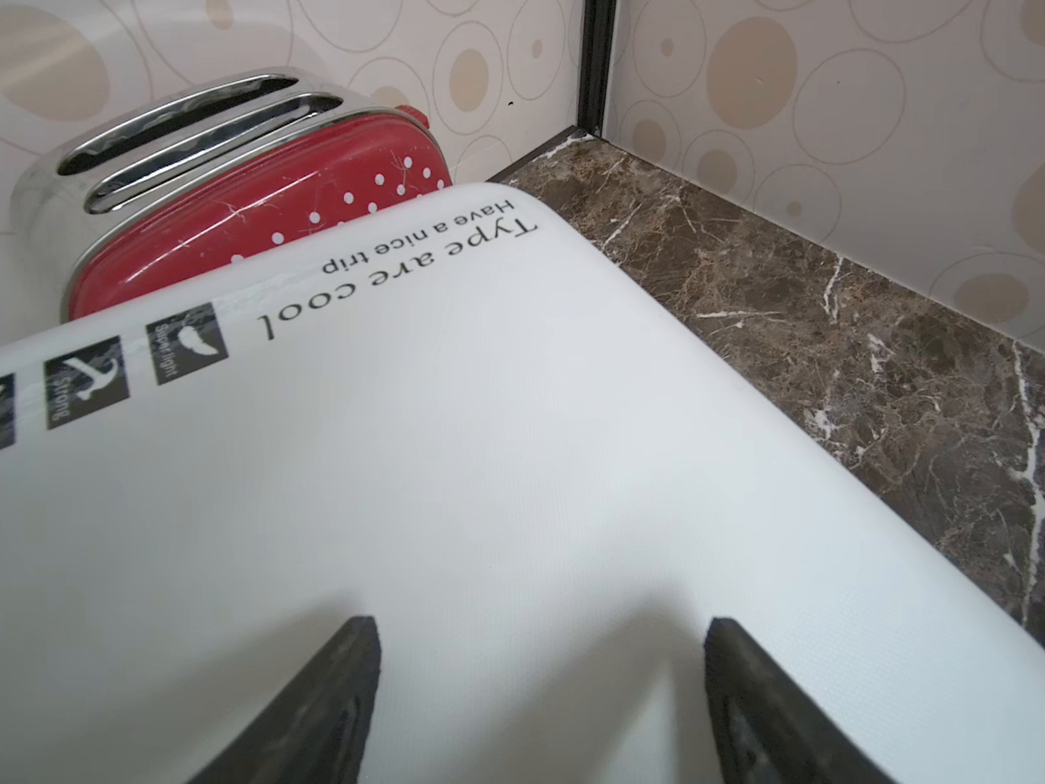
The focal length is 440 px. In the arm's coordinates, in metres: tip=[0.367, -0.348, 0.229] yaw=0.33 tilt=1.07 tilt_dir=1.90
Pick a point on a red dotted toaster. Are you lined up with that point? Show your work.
Red dotted toaster: at (261, 156)
Spot straight below the gripper: (542, 643)
Offset right in the image ≈ -0.155 m
Offset up in the image ≈ 0.226 m
Image right, in the arm's axes = (cos(yaw), sin(yaw)) = (cos(0.33), sin(0.33)) = (0.946, 0.324)
Image up, in the arm's axes = (-sin(yaw), cos(yaw)) = (-0.324, 0.946)
Move = offset right × image right + offset up × image up = -0.155 × (0.946, 0.324) + 0.226 × (-0.324, 0.946) = (-0.220, 0.164) m
Goal = tip + move = (0.367, -0.348) + (-0.220, 0.164) = (0.147, -0.184) m
Length of the move = √((-0.220)² + 0.164²) = 0.274 m
Lined up (within 0.02 m)? 0.274 ≥ 0.02, so no
